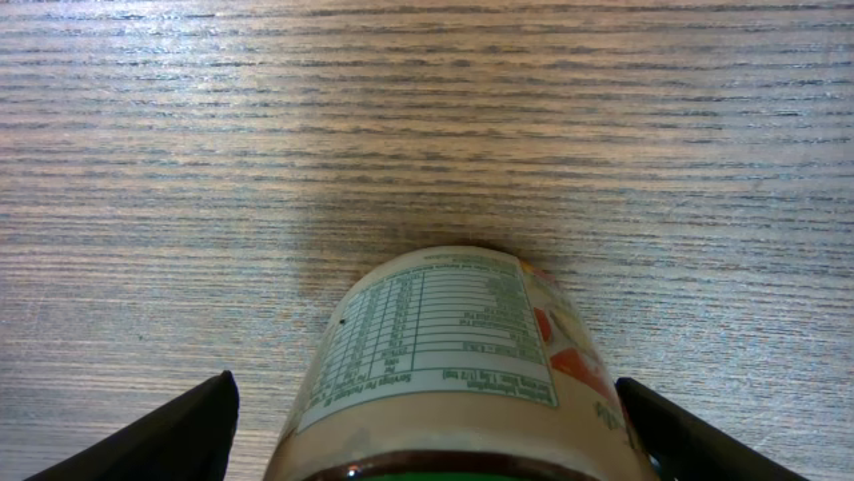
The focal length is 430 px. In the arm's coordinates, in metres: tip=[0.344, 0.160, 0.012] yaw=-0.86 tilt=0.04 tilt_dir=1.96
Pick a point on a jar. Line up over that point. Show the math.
Jar: at (447, 361)
Where the gripper would land: (426, 333)
Gap right in the picture ≈ 0.005 m
Gap up in the picture ≈ 0.025 m, ignoring height (the point only appears below the landing spot because of the viewpoint)
Picture right, in the arm's axes = (cos(yaw), sin(yaw)) = (cos(-0.86), sin(-0.86)) = (0.652, -0.758)
Picture up, in the arm's axes = (-sin(yaw), cos(yaw)) = (0.758, 0.652)
Move = gap right × picture right + gap up × picture up = 0.005 × (0.652, -0.758) + 0.025 × (0.758, 0.652) = (0.022, 0.013) m
Target = tip + move = (0.344, 0.160) + (0.022, 0.013) = (0.366, 0.173) m
Distance to move = √(0.022² + 0.013²) = 0.026 m
Lined up to begin with (within 0.02 m)? 0.026 ≥ 0.02, so no
